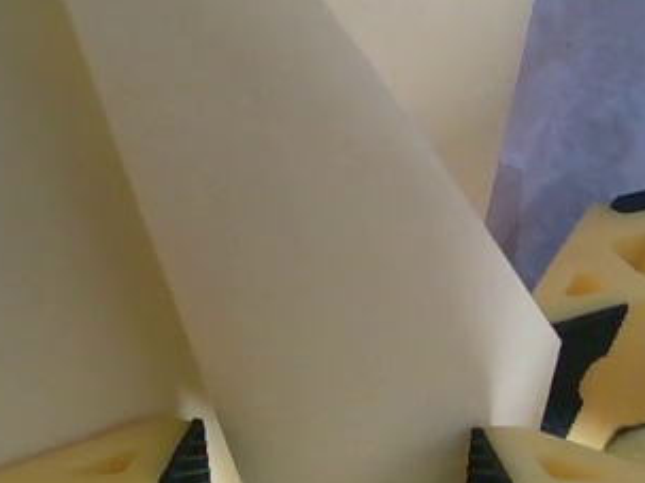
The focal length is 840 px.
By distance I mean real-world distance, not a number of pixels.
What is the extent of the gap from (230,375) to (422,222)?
0.088 ft

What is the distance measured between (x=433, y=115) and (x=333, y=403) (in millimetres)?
43

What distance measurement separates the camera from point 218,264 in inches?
3.39

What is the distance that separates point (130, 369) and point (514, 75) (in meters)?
0.076

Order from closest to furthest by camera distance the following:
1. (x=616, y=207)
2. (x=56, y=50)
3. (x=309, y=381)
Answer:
(x=56, y=50) < (x=309, y=381) < (x=616, y=207)

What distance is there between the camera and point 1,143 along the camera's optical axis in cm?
7.0

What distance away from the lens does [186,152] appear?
3.13 inches

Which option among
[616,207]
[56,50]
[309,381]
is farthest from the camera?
[616,207]

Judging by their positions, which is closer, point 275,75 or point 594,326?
point 275,75

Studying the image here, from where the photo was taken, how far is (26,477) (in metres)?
0.078

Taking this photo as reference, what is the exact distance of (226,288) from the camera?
87 mm

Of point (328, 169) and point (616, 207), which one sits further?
point (616, 207)

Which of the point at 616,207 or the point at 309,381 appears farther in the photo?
the point at 616,207

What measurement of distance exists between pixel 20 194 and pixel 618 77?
0.412ft

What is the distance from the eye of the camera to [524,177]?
0.475 ft

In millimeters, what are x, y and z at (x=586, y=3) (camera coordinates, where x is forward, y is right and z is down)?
(142, 46, -42)

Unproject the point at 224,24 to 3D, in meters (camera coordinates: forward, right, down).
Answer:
(0.077, -0.009, -0.020)

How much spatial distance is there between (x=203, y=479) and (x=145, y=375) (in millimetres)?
15

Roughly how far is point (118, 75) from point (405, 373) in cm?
4.8

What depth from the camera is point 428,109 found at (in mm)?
114

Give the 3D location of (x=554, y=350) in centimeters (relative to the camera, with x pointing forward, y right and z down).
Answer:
(11.2, 3.1, 1.4)

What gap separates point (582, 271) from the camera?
11.8 cm

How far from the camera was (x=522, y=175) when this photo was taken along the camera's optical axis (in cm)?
14.4
